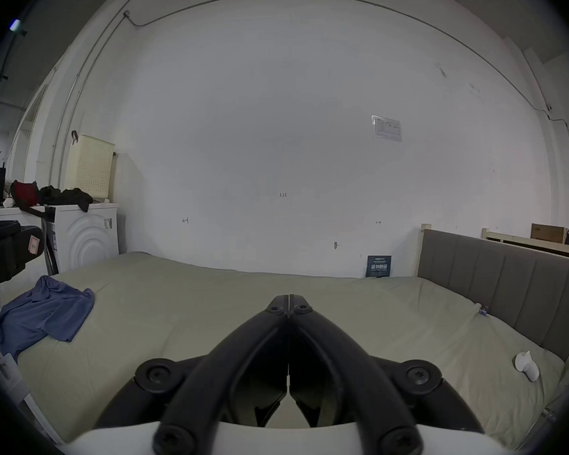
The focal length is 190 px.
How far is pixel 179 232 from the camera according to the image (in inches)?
45.73

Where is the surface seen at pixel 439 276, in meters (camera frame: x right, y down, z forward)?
(0.837, 0.279, 0.780)

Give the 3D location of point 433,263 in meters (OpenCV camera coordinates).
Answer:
(0.851, 0.221, 0.853)

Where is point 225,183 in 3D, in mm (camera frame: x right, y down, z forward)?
(-370, -269, 1117)

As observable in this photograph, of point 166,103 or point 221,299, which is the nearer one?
point 221,299

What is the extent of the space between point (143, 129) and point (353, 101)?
1600 mm

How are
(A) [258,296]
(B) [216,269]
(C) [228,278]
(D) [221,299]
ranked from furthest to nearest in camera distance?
(B) [216,269] > (C) [228,278] > (A) [258,296] > (D) [221,299]

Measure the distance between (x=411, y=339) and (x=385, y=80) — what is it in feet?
5.227

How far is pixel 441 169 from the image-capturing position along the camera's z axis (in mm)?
1039

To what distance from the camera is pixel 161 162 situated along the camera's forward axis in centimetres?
112.3

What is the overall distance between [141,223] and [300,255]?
3.912 feet

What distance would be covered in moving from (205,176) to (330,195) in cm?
79.4

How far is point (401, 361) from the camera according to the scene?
36.1cm

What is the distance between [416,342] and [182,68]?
2.166m

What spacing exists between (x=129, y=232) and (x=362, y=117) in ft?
6.320

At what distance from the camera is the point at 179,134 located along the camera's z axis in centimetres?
109.8

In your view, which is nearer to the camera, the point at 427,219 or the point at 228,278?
the point at 228,278

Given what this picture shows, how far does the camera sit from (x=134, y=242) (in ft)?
3.916

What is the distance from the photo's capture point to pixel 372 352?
421 mm

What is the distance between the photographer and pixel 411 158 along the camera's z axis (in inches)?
41.24

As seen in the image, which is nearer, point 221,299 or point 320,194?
point 221,299

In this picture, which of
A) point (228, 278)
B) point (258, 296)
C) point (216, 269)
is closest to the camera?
point (258, 296)

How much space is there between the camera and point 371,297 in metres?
0.769
